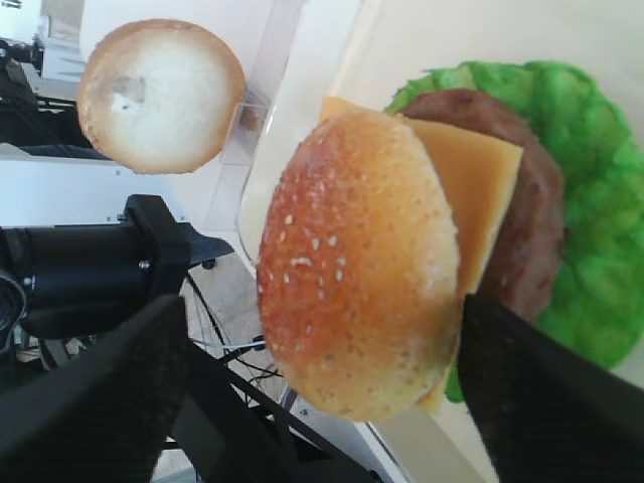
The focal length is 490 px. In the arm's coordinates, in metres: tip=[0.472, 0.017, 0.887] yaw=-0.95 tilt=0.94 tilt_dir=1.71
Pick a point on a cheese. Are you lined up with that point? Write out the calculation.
Cheese: pixel (477, 165)
Where the gripper would land if lowered vertically: (323, 326)
Offset right in the image ≈ 0.018 m
Offset up in the image ≈ 0.042 m
Image right, in the arm's axes = (cos(yaw), sin(yaw)) = (cos(-0.95), sin(-0.95)) = (0.582, -0.813)
Image up, in the arm's axes = (-sin(yaw), cos(yaw)) = (0.813, 0.582)
Move = offset right · image right + offset up · image up = 0.018 · (0.582, -0.813) + 0.042 · (0.813, 0.582) = (0.045, 0.010) m
Goal = tip + move = (0.472, 0.017) + (0.045, 0.010) = (0.517, 0.027) m
Length of the move = √(0.045² + 0.010²) = 0.046 m
Lined up (within 0.02 m)? 0.046 ≥ 0.02, so no
